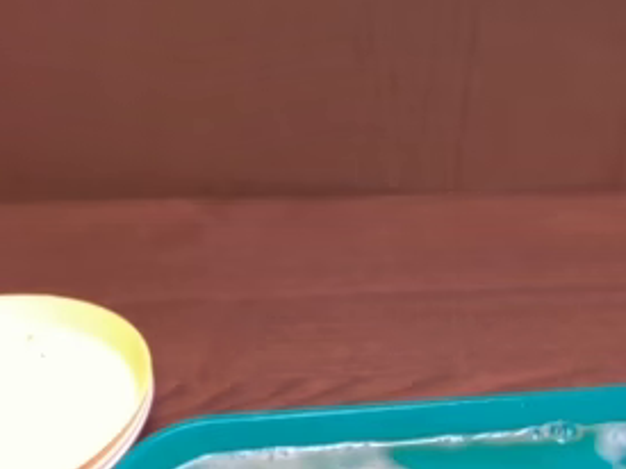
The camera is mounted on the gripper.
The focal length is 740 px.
Input: Work out how far the point at x=3, y=87 is from the camera's viewpoint. Use a full sentence.
Output: The range from the camera to the point at x=3, y=87 is 59.7 cm.
Input: If I drew a straight line from the point at x=44, y=33 to the point at x=3, y=87, how long would it be? Use a full sentence.
Output: The point at x=44, y=33 and the point at x=3, y=87 are 5.8 cm apart.
Input: how far away is the point at x=99, y=7 from the camera in this shot
Use a full sentence.
Output: Measured from the camera, the point at x=99, y=7 is 56.8 cm away.
Input: Ranking the point at x=561, y=174 and the point at x=556, y=351 by distance from the camera, which comes out farther? Use a full sentence.
Output: As for the point at x=561, y=174 and the point at x=556, y=351, the farther away is the point at x=561, y=174.
Input: Measure the point at x=561, y=174 to the point at x=586, y=447, straight line. Use a full sentence.
Output: The vector from the point at x=561, y=174 to the point at x=586, y=447 has a length of 33.8 cm.
Input: distance from the point at x=410, y=381 to the point at x=99, y=7? Use a full sentence.
Output: The 3D distance between the point at x=410, y=381 and the point at x=99, y=7 comes to 36.6 cm.
